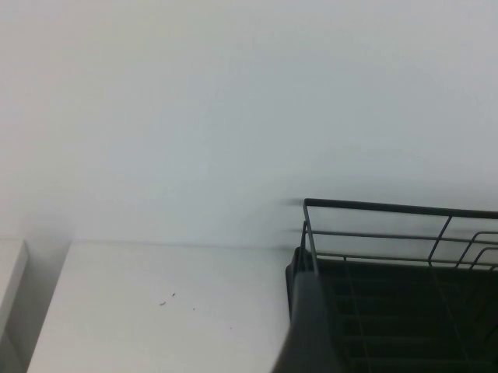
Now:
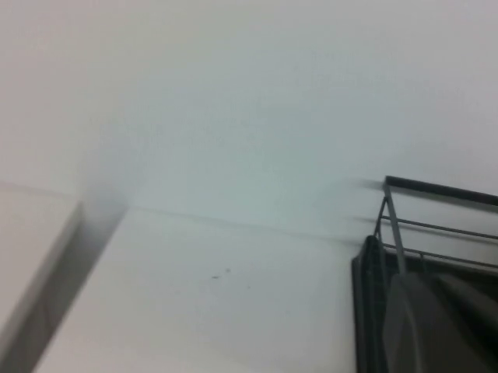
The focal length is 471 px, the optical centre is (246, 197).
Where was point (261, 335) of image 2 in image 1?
[206, 356]
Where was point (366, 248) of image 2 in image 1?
[296, 258]
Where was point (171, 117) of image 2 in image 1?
[102, 163]
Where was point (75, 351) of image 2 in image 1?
out of view
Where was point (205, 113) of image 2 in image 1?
[135, 158]
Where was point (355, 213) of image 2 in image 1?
[284, 227]
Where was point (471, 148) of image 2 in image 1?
[377, 169]
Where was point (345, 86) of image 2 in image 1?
[260, 128]
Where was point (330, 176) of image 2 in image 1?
[257, 200]
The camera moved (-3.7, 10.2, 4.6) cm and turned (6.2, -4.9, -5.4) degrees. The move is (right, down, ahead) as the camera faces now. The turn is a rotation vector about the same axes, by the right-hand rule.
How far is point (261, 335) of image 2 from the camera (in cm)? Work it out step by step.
In image 1: (206, 356)
Lens distortion: small
Corrected for the turn = (206, 356) rotated by (-6.2, 4.9, 5.4) degrees = (228, 411)
Parallax in y = 411 - 335 = 76 px
Pixels from centre = 411 - 197 = 214 px
Depth = (focal length * move down - pixels from centre * move ahead) / parallax = (471 * 10.2 - 214 * 4.6) / 76 = (4804.2 - 984.4) / 76 = 3819.8 / 76 = 50.3 cm
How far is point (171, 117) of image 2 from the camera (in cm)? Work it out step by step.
In image 1: (102, 163)
Lens distortion: small
Corrected for the turn = (102, 163) rotated by (-6.2, 4.9, 5.4) degrees = (147, 203)
Parallax in y = 203 - 117 = 86 px
Pixels from centre = 203 - 197 = 6 px
Depth = (focal length * move down - pixels from centre * move ahead) / parallax = (471 * 10.2 - 6 * 4.6) / 86 = (4804.2 - 27.6) / 86 = 4776.6 / 86 = 55.5 cm
